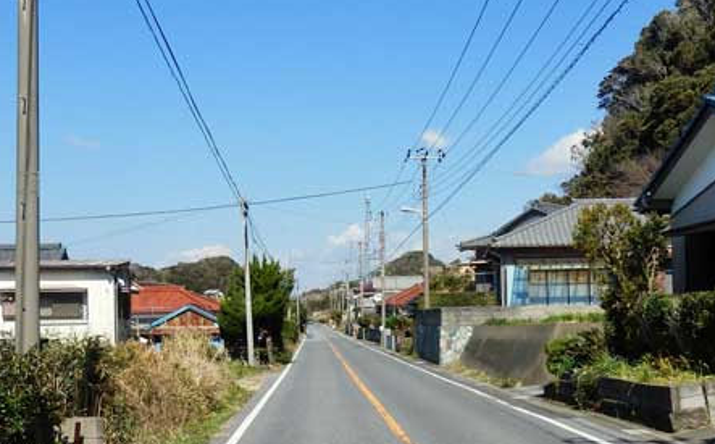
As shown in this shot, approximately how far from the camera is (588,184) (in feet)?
204

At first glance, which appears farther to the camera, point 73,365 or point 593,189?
point 593,189

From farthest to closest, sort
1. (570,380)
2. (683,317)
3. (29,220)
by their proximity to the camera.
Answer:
1. (570,380)
2. (683,317)
3. (29,220)

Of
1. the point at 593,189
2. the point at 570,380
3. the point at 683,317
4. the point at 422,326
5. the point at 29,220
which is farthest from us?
the point at 593,189

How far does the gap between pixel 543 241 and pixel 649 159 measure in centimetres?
1100

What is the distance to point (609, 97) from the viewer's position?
66.2 m

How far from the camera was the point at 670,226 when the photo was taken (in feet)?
71.9

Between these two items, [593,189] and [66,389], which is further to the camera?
[593,189]

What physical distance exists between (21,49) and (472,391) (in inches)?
694

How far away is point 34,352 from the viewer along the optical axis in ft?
32.0

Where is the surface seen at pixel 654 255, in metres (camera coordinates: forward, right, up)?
(20.55, 6.50, -0.74)

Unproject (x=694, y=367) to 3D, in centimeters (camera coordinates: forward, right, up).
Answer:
(1647, 594, -255)

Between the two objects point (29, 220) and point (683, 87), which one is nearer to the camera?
point (29, 220)

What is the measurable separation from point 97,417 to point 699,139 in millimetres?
14617

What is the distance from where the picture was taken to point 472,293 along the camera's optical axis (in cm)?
5780

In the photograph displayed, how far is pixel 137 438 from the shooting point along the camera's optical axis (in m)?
12.8

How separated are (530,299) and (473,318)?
4994mm

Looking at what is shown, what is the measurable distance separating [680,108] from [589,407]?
3277cm

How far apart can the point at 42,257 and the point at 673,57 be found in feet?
119

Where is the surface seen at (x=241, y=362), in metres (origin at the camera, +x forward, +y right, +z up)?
(42.66, -5.09, -6.22)

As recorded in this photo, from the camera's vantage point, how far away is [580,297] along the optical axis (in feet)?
148

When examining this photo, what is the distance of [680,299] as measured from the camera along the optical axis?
17.3 meters

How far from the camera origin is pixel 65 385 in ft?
33.6
